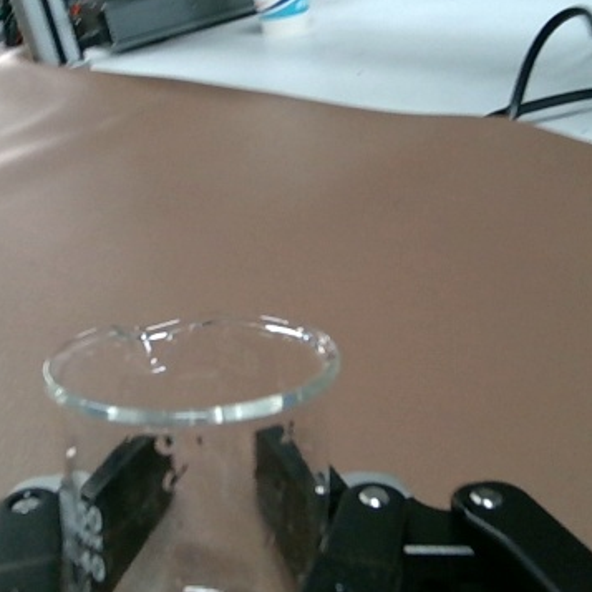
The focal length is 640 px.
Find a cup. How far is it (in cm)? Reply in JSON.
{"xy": [194, 490], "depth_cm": 10.9}
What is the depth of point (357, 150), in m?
0.343
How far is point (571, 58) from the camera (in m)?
0.441
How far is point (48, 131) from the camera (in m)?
0.483
